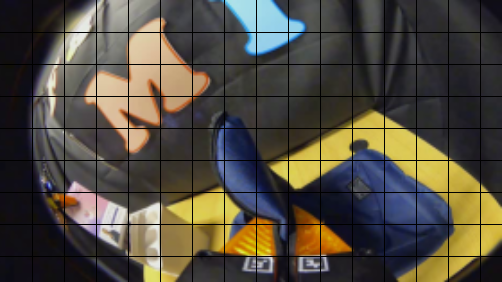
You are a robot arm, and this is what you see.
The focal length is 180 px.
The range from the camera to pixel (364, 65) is three hundred sixty-six millimetres.
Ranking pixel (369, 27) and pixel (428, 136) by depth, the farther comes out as pixel (428, 136).
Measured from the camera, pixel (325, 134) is five hundred thirteen millimetres away.
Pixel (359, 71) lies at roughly three hundred eighty millimetres from the camera.
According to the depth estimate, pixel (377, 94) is four hundred eighteen millimetres from the camera.
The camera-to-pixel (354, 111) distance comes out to four hundred fifty-nine millimetres.
